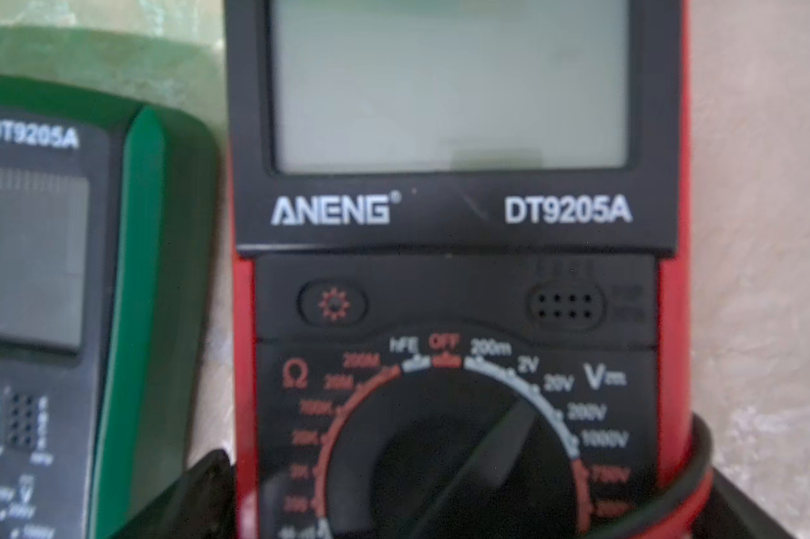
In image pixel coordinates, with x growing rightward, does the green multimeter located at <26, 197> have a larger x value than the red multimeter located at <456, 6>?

no

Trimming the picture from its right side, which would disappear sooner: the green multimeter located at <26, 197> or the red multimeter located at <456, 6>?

the red multimeter

